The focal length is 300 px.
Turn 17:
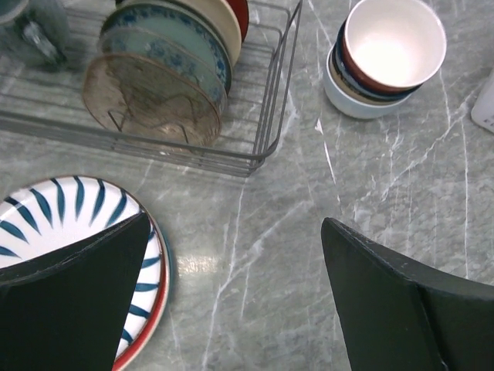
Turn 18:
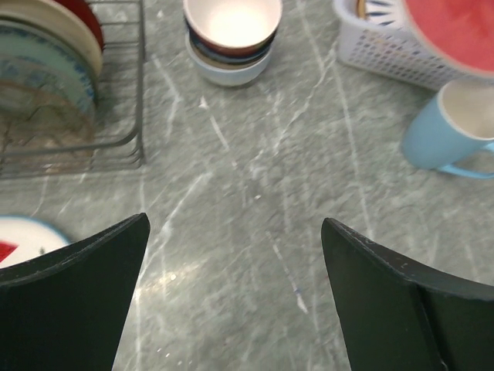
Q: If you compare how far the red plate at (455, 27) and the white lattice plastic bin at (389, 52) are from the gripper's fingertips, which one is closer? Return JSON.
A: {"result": "red plate"}
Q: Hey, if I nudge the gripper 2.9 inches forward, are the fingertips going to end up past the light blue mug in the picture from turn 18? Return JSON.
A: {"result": false}
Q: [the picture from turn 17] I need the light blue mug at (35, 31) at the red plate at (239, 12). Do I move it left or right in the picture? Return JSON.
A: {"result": "right"}
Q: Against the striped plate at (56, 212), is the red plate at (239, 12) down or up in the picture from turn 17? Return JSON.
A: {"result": "up"}
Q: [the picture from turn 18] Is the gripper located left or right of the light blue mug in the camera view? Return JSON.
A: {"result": "left"}
